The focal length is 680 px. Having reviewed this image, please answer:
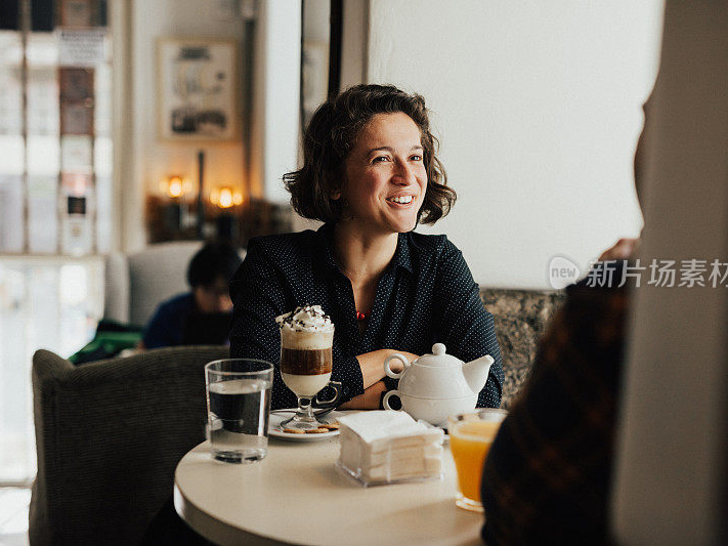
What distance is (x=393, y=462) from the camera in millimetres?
883

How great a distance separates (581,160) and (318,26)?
39.6 inches

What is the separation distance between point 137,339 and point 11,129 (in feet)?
7.21

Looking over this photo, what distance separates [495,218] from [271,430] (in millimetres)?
1180

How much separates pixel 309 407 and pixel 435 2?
131 cm

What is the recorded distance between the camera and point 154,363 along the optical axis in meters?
1.44

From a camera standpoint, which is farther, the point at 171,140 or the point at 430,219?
the point at 171,140

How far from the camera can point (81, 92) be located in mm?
4754

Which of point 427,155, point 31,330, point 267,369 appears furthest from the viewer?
point 31,330

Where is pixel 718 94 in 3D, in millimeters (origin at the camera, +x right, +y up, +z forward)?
(153, 77, 292)

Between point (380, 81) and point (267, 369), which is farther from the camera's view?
point (380, 81)

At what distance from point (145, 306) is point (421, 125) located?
255cm

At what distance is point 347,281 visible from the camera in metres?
1.57

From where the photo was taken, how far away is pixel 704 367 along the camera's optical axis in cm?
31

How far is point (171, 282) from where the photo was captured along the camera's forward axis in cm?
387

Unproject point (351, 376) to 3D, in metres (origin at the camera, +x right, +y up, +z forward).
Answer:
(-0.02, -0.21, 1.35)

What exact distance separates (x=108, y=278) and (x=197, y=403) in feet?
7.97

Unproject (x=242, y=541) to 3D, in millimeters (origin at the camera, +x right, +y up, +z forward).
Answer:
(-135, -297, 751)

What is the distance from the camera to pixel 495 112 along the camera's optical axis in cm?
203

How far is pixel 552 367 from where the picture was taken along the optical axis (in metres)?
0.58

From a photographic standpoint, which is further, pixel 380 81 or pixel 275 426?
pixel 380 81

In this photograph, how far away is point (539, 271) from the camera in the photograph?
2076 millimetres

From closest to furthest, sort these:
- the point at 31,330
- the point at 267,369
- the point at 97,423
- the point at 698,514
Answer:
the point at 698,514
the point at 267,369
the point at 97,423
the point at 31,330
